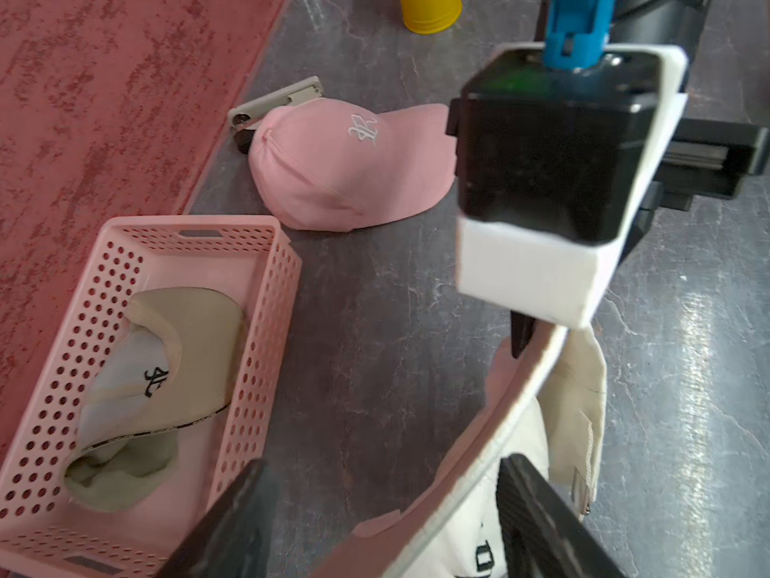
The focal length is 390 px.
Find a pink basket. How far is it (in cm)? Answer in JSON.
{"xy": [91, 553], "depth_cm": 37.4}
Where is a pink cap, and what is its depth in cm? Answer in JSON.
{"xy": [347, 168], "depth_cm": 44.5}
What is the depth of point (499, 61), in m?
0.088
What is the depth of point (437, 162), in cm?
46.8
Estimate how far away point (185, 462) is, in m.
0.432
